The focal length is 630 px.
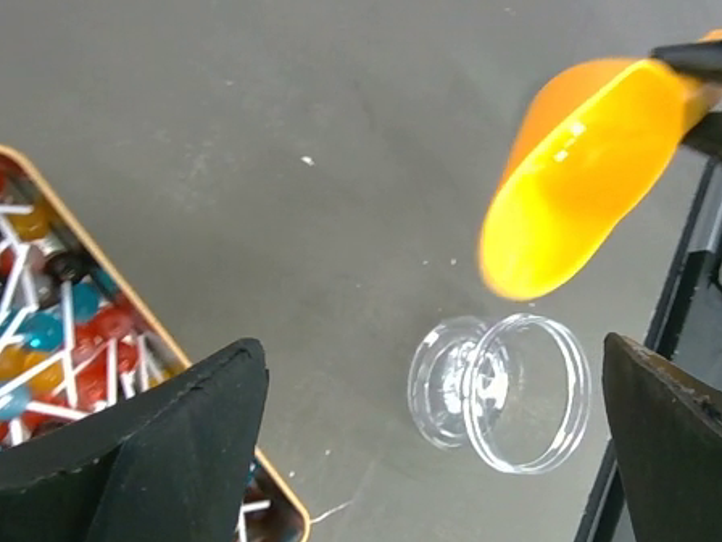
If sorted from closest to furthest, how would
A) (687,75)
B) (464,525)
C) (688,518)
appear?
(688,518)
(687,75)
(464,525)

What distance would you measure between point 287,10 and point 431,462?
25.5 cm

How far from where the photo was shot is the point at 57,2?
0.266 m

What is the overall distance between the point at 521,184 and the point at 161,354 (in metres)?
0.162

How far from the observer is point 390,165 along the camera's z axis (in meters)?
0.348

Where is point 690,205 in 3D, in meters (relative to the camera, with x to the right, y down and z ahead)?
(0.280, -0.056, 0.507)

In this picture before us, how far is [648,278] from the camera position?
1.555 feet

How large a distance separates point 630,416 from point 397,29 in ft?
0.933

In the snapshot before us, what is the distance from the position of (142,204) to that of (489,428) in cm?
23.5

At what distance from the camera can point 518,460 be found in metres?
0.397

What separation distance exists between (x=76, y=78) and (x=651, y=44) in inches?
16.54

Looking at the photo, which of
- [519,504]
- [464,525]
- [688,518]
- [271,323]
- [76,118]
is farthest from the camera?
[519,504]

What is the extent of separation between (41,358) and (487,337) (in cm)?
23.0

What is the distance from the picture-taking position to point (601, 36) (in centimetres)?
44.6

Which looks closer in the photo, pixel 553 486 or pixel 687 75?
pixel 687 75

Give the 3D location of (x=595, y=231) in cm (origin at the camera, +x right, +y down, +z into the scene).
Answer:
(8.5, -1.4, 22.0)

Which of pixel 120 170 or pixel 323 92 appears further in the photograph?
pixel 323 92

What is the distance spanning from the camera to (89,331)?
0.256 meters

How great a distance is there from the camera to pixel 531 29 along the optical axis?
1.337 ft

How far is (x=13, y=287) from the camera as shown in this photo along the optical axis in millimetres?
240

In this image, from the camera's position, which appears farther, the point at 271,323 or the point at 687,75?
the point at 271,323

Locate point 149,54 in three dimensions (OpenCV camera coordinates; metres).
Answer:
(-0.091, -0.094, 0.283)

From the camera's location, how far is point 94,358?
257 millimetres
